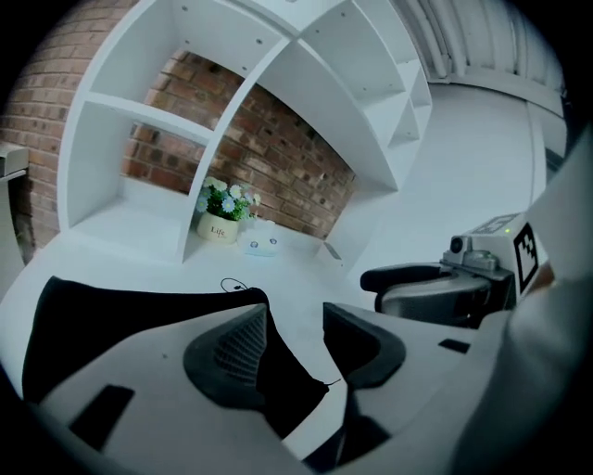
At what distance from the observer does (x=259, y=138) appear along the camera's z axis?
46.1 cm

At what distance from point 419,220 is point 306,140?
0.61 metres

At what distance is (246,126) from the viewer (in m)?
0.41

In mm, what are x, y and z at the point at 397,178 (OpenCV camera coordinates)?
(450, -252, 514)

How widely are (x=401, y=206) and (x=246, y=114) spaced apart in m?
0.75

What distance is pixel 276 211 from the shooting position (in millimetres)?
658

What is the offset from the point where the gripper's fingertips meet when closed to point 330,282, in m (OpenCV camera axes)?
(0.131, 0.137, 0.432)

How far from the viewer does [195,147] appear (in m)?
0.37

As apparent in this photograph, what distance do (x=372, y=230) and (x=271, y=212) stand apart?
50.5 centimetres

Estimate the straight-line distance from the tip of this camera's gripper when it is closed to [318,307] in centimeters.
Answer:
29.1

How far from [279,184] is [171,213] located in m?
0.43

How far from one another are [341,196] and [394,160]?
36.5 centimetres

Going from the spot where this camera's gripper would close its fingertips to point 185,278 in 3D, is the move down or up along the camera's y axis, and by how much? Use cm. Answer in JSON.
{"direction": "down", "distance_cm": 3.0}

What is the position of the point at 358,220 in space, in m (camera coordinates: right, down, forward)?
(0.337, -0.083, 0.721)

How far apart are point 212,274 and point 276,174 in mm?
465

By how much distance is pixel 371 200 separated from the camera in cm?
68.3

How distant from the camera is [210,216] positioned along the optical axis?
0.36 m

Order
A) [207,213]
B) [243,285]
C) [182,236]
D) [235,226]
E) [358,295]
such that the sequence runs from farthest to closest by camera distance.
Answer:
[358,295] > [235,226] > [207,213] > [243,285] > [182,236]

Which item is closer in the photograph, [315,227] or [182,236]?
[182,236]

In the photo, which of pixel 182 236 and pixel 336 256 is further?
pixel 336 256

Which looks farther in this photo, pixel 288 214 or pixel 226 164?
pixel 288 214

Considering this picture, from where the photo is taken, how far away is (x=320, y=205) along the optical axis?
78.1 centimetres

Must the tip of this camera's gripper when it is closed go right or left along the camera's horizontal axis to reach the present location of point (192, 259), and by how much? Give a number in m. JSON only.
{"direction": "left", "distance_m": 0.242}

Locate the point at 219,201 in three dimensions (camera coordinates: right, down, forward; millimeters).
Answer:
(-204, -90, 339)

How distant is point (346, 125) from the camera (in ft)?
1.18

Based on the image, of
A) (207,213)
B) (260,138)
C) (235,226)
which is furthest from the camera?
(260,138)

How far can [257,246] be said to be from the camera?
42.4 centimetres
